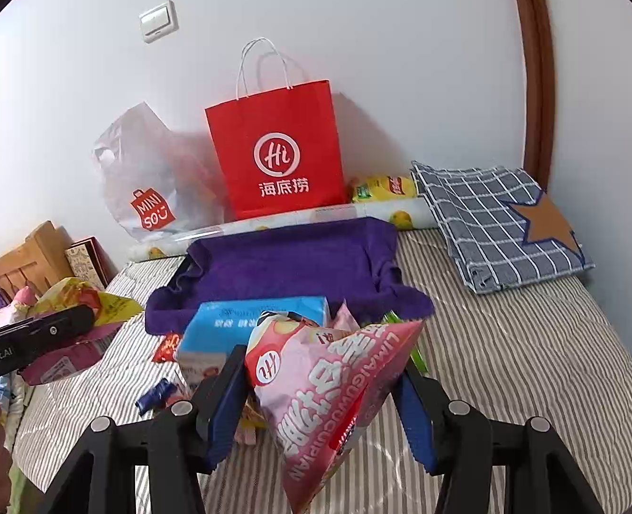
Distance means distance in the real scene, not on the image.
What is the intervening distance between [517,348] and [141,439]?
0.355 metres

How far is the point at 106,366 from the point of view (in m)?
0.334

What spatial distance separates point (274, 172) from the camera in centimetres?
52.5

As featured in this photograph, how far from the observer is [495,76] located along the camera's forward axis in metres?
0.456

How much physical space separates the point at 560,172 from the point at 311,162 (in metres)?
0.550

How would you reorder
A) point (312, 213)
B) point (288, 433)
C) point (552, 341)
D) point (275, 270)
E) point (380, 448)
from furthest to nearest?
point (312, 213), point (275, 270), point (552, 341), point (380, 448), point (288, 433)

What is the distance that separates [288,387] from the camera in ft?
0.270

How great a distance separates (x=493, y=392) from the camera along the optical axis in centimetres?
23.1

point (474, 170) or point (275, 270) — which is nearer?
point (275, 270)

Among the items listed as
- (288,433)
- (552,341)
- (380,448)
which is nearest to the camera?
(288,433)

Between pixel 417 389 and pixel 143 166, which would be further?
pixel 143 166

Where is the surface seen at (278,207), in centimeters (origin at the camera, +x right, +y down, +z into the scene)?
(-7.3, -9.8, 56.5)

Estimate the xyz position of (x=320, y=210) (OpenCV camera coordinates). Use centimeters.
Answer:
(0.8, -8.2, 51.6)

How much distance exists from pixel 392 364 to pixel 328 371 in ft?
0.069

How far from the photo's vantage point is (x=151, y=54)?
0.460m

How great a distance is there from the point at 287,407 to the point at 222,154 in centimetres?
51.8

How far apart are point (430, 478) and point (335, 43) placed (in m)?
0.672

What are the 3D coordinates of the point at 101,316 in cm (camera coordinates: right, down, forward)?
(-14.9, 3.8, 15.9)

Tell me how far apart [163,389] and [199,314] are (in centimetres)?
9.9

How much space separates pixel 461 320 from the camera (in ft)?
1.055

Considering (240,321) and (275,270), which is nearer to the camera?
(240,321)

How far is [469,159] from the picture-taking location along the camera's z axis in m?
0.580

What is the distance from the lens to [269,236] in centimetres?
51.9
